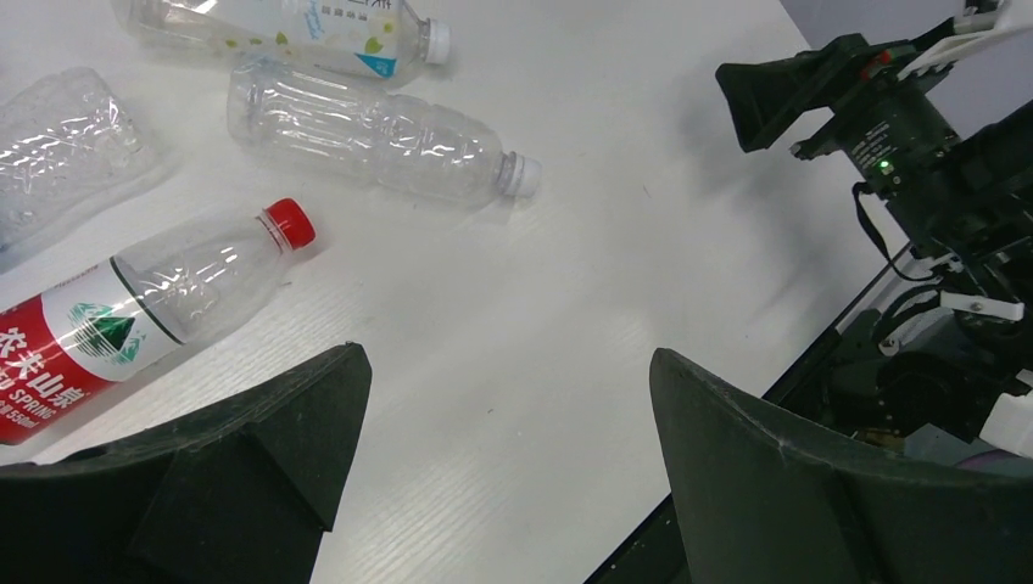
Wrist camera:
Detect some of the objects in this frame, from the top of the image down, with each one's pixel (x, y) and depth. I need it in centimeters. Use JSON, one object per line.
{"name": "clear plastic bottle", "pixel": [380, 39], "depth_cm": 36.4}
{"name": "clear plastic bottle", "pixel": [359, 132], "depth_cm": 34.2}
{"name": "clear plastic bottle", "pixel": [71, 150], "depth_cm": 31.8}
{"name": "clear plastic bottle", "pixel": [199, 281], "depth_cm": 30.6}

